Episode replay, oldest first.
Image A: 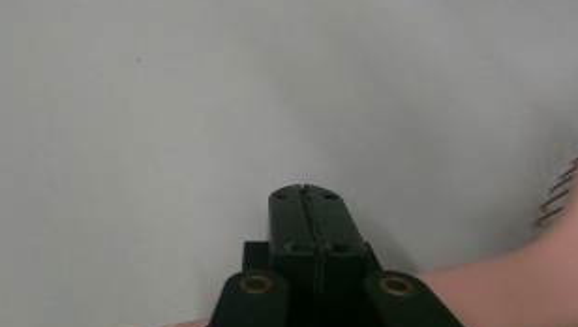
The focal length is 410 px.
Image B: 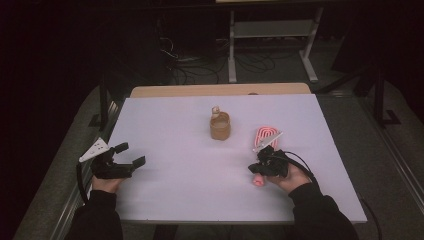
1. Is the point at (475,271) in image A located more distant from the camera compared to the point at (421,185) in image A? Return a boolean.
false
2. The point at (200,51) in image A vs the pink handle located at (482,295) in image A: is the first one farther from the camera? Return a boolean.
true
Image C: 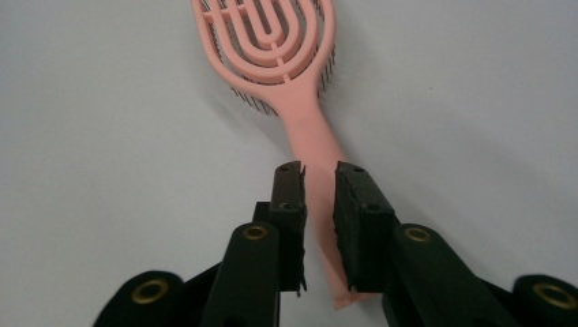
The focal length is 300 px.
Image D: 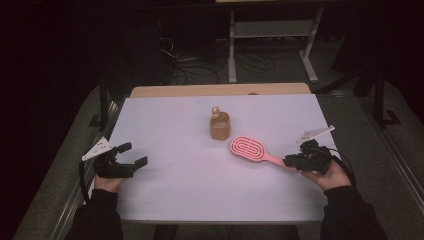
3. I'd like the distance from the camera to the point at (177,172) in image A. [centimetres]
13.9cm
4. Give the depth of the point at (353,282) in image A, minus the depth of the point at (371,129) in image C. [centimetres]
-9.1cm
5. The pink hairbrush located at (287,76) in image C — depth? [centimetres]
15.5cm
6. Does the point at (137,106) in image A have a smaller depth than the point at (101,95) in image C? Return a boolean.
true
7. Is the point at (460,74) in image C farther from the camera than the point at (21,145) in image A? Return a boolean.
true
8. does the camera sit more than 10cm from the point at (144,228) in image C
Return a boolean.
true
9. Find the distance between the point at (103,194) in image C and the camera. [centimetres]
17.3cm
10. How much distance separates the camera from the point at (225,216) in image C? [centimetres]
15.8cm
